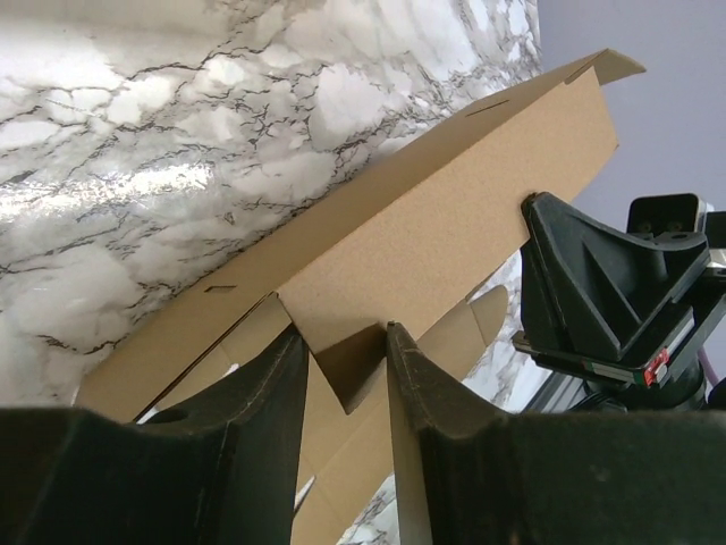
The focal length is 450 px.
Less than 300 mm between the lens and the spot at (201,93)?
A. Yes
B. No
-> A. Yes
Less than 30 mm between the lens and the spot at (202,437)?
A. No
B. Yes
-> A. No
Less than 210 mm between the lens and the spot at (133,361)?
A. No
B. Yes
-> B. Yes
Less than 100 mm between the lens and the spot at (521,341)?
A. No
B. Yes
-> A. No
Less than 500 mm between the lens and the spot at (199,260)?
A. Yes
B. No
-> A. Yes
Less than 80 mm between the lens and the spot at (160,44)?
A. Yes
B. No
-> B. No
